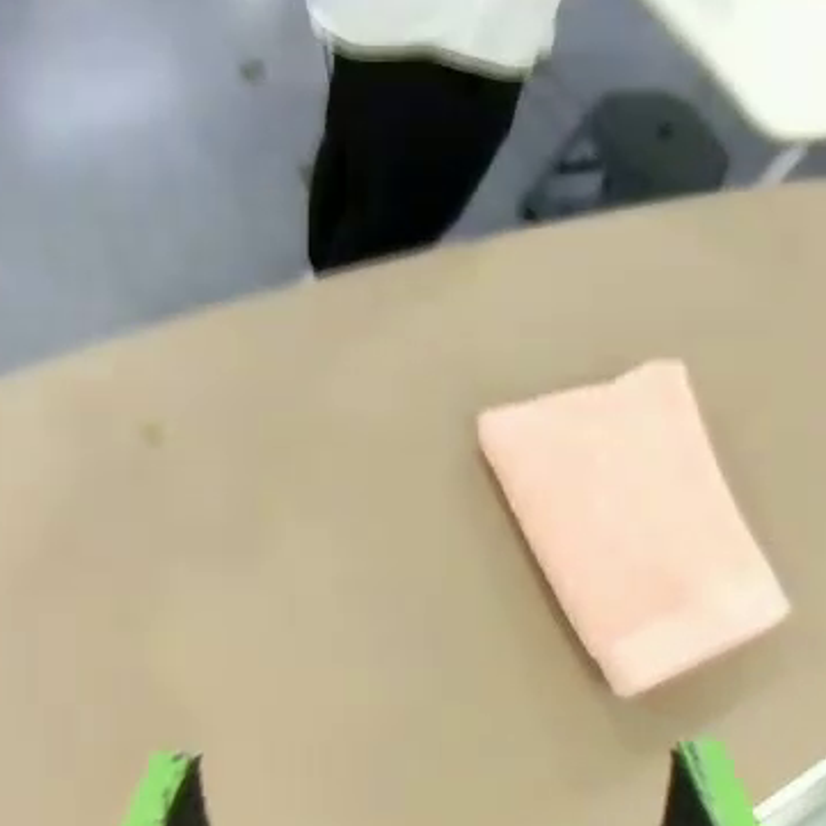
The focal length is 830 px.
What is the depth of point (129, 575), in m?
0.606
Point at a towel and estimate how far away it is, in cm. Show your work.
Pixel: (662, 580)
Opposite edges: (575, 389), (696, 664)
Span in the image = √((696 - 575)² + (664 - 389)²) = 300 px
Actual span ≈ 24.6 cm
Depth = focal length · actual span / span in the image = 830 · 24.6 / 300 = 68.1 cm
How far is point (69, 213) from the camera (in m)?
1.668
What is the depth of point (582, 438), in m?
0.667
